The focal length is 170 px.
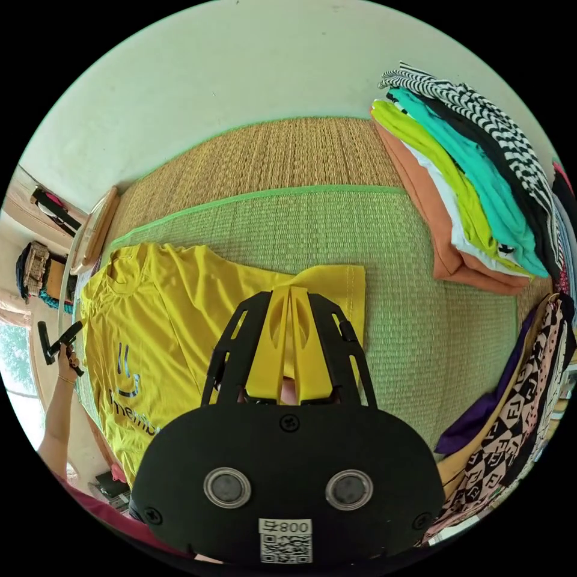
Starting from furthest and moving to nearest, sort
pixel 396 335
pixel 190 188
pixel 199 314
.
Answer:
1. pixel 190 188
2. pixel 199 314
3. pixel 396 335

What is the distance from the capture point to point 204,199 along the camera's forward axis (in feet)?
0.916

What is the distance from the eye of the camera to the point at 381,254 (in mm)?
197

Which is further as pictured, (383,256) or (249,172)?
(249,172)

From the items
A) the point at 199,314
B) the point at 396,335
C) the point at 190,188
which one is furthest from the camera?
the point at 190,188

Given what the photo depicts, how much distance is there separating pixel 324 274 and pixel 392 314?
0.096 metres

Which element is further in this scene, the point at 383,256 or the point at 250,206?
the point at 250,206

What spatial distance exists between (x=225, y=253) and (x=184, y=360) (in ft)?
0.591

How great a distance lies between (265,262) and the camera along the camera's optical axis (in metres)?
0.227

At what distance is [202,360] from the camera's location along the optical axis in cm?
21.0

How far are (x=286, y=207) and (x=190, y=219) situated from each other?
0.632ft

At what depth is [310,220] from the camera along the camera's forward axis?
0.742ft

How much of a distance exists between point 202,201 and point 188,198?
5.1cm

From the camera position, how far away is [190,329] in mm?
220

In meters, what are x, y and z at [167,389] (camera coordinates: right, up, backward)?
(-0.218, -0.170, -0.218)

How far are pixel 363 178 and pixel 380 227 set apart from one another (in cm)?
10.0

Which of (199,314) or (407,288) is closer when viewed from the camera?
(407,288)

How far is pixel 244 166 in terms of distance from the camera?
0.894ft

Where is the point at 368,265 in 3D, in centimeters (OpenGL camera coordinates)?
(9.8, 3.4, -19.8)

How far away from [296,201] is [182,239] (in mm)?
217

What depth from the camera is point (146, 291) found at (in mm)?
260

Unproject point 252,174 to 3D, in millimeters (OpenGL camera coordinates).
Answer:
(-73, 222, -264)

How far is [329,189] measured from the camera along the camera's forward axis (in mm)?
228
